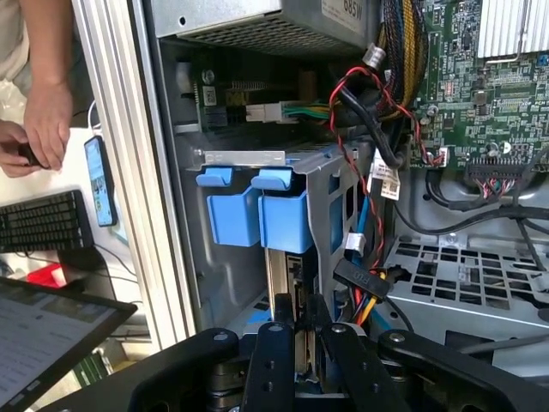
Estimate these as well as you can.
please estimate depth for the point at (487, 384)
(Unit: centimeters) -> About 8.1 cm
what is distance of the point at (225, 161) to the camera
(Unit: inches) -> About 6.4 in
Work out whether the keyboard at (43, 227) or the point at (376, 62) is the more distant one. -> The keyboard at (43, 227)
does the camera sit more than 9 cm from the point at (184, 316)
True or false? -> True
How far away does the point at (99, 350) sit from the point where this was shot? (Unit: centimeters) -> About 72.1 cm
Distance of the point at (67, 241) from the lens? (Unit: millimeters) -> About 708 mm
